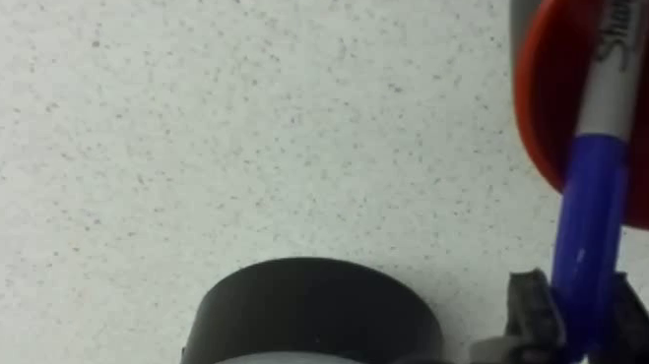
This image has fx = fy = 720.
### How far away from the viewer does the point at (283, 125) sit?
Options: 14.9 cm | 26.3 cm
26.3 cm

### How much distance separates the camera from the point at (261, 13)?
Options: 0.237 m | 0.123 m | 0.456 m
0.237 m

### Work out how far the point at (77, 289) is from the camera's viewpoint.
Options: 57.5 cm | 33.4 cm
33.4 cm

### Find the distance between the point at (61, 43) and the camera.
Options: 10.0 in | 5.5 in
10.0 in

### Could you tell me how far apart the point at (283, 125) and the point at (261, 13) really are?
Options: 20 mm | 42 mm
42 mm

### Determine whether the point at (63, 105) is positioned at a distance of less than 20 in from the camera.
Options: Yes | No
Yes

